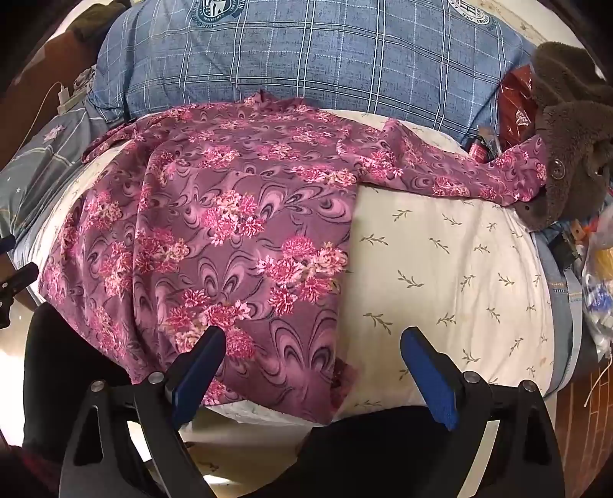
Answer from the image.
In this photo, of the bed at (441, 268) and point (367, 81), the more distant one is point (367, 81).
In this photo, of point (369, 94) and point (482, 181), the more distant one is point (369, 94).
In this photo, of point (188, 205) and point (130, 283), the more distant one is point (188, 205).
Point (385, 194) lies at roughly 9.3 inches from the camera.
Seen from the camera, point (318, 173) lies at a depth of 8.7 inches.
